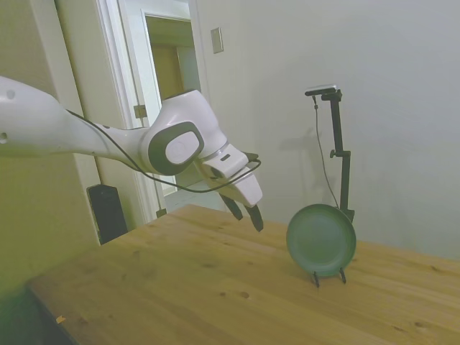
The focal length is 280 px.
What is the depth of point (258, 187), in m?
0.57
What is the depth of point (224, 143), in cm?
58.7
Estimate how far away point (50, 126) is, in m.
0.39
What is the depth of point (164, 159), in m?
0.49
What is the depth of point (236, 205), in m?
0.71
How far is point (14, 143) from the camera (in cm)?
36.6
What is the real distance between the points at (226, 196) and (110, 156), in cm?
28.0
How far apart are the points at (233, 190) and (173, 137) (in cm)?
17.4
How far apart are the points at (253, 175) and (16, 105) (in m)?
0.39
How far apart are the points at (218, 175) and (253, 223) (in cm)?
15.6
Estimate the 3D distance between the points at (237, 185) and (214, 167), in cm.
5.8
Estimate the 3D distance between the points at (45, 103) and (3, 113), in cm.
5.2
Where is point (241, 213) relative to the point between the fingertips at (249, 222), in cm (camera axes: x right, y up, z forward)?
-2.0, 1.8, 3.1
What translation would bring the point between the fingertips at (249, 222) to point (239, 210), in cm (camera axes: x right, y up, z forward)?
-2.4, 2.4, 2.8
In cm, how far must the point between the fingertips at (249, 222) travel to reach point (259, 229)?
4.9
